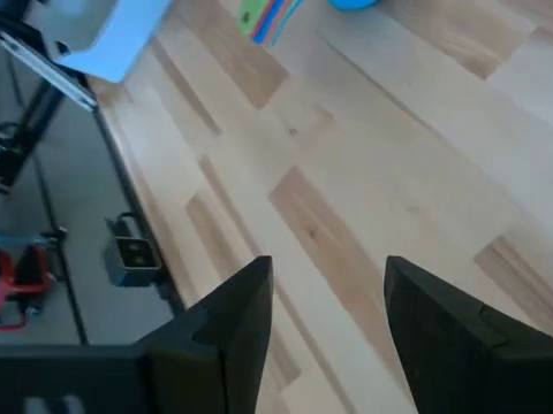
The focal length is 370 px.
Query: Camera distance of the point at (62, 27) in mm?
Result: 562
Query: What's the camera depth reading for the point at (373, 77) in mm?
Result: 293
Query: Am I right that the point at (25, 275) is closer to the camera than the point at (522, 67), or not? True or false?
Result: False.
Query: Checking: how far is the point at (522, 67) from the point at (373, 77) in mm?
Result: 103
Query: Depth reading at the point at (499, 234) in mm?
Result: 220
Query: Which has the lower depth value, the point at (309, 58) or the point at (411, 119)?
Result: point at (411, 119)
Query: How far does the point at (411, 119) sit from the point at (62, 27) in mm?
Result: 545
